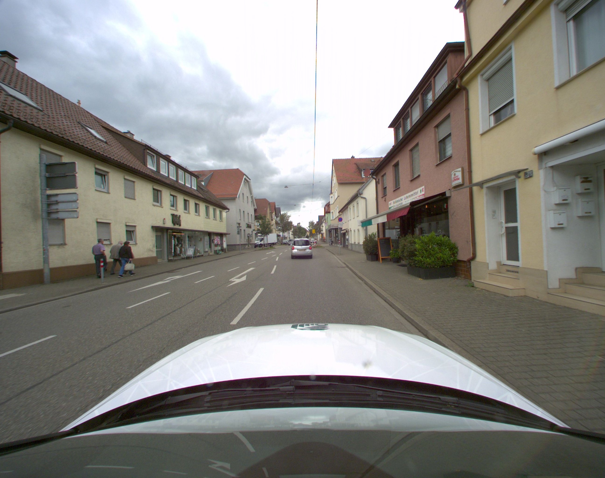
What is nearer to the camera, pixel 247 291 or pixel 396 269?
pixel 247 291

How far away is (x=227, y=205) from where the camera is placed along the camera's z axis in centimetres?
3422

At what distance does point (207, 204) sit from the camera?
80.7 feet

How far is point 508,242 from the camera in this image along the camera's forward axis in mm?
5653

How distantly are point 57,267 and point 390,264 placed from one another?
47.9ft

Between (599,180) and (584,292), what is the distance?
6.88 ft

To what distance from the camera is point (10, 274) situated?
7920 mm

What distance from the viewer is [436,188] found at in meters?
8.18

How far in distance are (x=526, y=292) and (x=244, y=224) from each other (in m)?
36.7

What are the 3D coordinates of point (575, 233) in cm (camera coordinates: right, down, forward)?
(519, -7, 437)

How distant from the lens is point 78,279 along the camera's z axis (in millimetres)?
9775

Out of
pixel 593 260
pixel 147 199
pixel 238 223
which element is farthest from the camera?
pixel 238 223

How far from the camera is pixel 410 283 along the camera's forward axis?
6.65 metres

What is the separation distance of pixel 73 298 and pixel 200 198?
1666 centimetres

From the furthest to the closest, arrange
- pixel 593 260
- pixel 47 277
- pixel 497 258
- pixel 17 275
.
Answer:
1. pixel 47 277
2. pixel 17 275
3. pixel 497 258
4. pixel 593 260

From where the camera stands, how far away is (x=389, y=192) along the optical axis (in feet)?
42.1

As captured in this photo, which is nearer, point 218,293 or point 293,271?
point 218,293

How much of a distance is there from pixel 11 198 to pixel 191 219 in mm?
12999

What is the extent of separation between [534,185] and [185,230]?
68.7 feet

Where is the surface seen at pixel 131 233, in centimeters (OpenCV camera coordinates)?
(-1075, -26, 1385)

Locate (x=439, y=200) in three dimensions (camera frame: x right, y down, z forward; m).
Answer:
(4.72, -1.31, 8.07)

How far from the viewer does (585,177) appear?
4.25 metres
